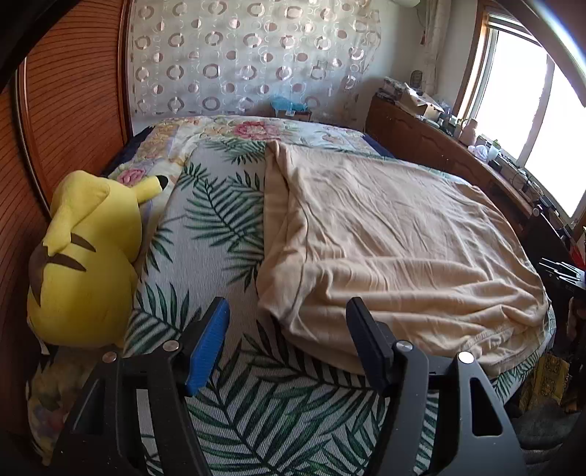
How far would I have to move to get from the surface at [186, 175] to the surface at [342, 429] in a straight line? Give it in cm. 29.8 centimeters
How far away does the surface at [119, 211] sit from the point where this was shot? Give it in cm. 35.1 centimeters
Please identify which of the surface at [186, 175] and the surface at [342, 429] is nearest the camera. The surface at [342, 429]
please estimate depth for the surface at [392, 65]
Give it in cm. 148.9 centimeters
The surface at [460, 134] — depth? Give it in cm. 117.7 centimeters
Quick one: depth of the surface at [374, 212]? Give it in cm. 24.4 centimeters
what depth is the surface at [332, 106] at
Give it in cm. 176.9 centimeters
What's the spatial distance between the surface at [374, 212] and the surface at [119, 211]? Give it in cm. 44.1 centimeters
